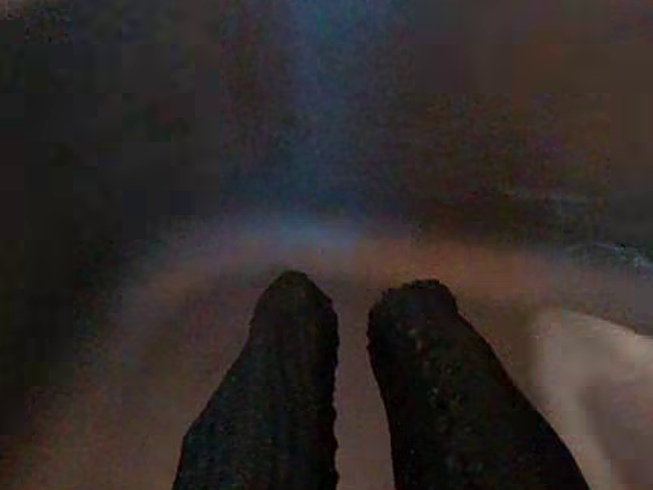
Q1. From the camera, how far is the spot at pixel x=571, y=481? Answer in a sentence.
A1. From the lens, the spot at pixel x=571, y=481 is about 6.2 cm away.

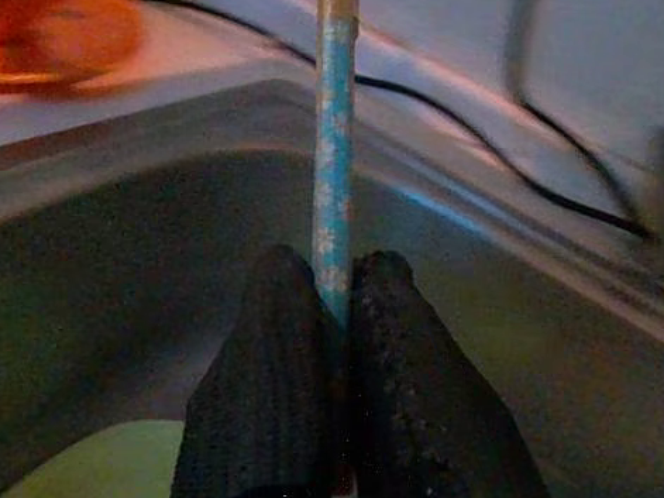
Q2. From the camera, how far is the spot at pixel x=169, y=75? Answer in a sentence.
A2. From the lens, the spot at pixel x=169, y=75 is about 34.1 cm away.

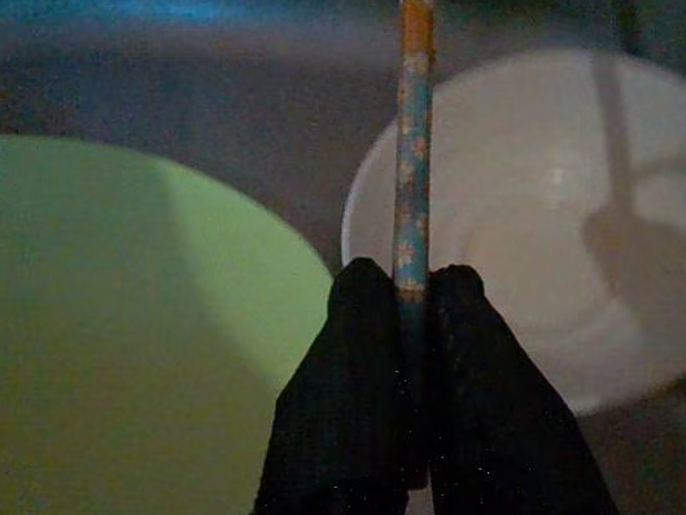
Q3. From the camera, how far is the patterned chopstick located at x=411, y=136? Answer in a sentence.
A3. From the lens, the patterned chopstick located at x=411, y=136 is about 9.4 cm away.

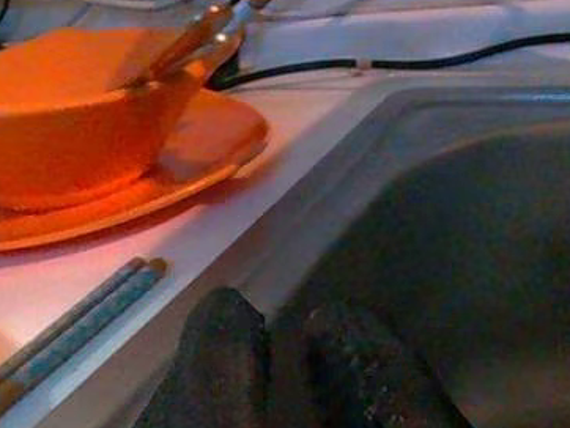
Q4. From the camera, how far is the spot at pixel x=244, y=137? Answer in a sentence.
A4. From the lens, the spot at pixel x=244, y=137 is about 33.4 cm away.

